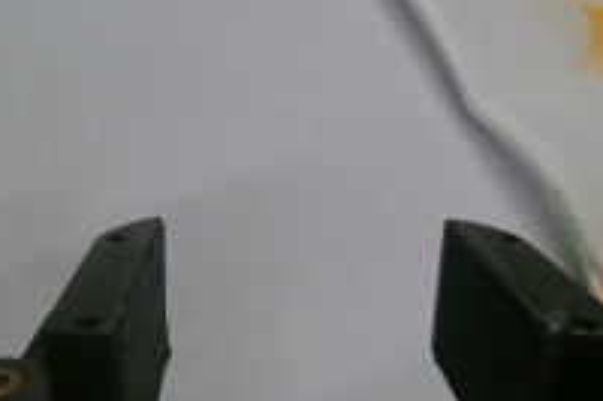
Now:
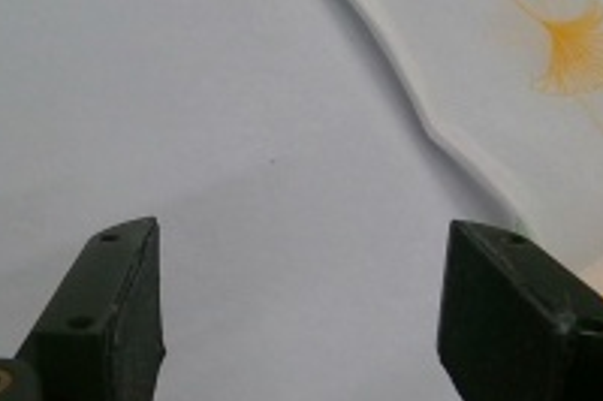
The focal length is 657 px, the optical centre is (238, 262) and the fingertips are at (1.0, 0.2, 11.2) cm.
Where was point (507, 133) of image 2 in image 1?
[546, 110]
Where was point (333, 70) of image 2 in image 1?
[375, 50]
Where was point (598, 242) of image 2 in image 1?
out of view
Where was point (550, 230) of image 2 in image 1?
[588, 201]
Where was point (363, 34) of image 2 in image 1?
[406, 15]
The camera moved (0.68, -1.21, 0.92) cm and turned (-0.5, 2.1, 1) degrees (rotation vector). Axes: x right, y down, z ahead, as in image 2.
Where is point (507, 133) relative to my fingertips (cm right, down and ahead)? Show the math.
Same point in image 1: (546, 110)
Lens distortion: small
Without the rotation = (546, 110) rotated by (0.5, -2.1, -1) degrees = (515, 101)
Disparity in y = 101 - 133 = -32 px
Pixels from centre = 101 - 262 = -161 px
Depth = (focal length · move down - pixels from centre · move ahead) / disparity = (657 · (-1.21) - (-161) · 0.92) / (-32) = (-794.97 - (-148.12)) / (-32) = -646.85 / (-32) = 20.2 cm
Right of the camera = (x - centre x) · depth / focal length = (507 - 238) · 20.2 / 657 = 8.3 cm
Down from the camera = (y - centre y) · depth / focal length = (133 - 262) · 20.2 / 657 = -4.0 cm
Offset = (right, down, depth) - fingertips = (8.3, -4.0, 20.2) - (1.0, 0.2, 11.2) = (7.3, -4.2, 9.0) cm
If I closed now, would that point be between the fingertips? no
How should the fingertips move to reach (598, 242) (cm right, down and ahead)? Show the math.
Same point in image 1: out of view, so can't triangulate
Estimated depth ≈ 19.6 cm
Right of the camera = (x - centre x) · depth / focal length = (598 - 238) · 19.6 / 657 = 10.7 cm
Down from the camera = (y - centre y) · depth / focal length = (242 - 262) · 19.6 / 657 = -0.6 cm
Offset = (right, down, depth) - fingertips = (10.7, -0.6, 19.6) - (1.0, 0.2, 11.2) = (9.7, -0.8, 8.4) cm
If I closed now, would that point be between the fingertips? no
